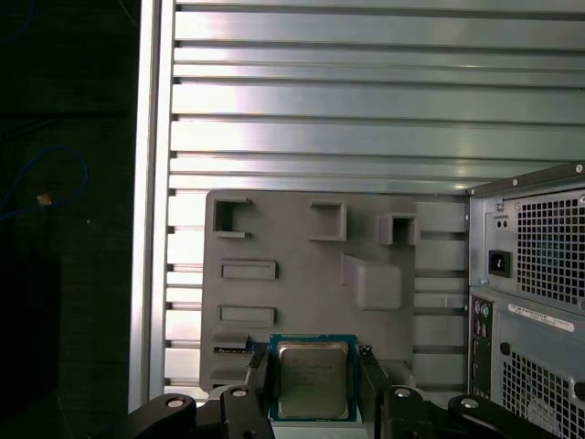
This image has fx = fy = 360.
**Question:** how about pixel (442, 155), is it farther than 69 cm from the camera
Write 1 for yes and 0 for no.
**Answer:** 0

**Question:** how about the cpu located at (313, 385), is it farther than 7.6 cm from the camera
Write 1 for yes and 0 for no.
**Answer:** 1

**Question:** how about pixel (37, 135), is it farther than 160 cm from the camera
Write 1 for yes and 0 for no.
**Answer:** 0

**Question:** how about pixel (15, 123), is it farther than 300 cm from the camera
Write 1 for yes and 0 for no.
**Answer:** 0

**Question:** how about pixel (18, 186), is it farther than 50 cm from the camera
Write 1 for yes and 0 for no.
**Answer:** 1

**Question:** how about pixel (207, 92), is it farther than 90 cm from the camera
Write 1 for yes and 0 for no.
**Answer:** 0

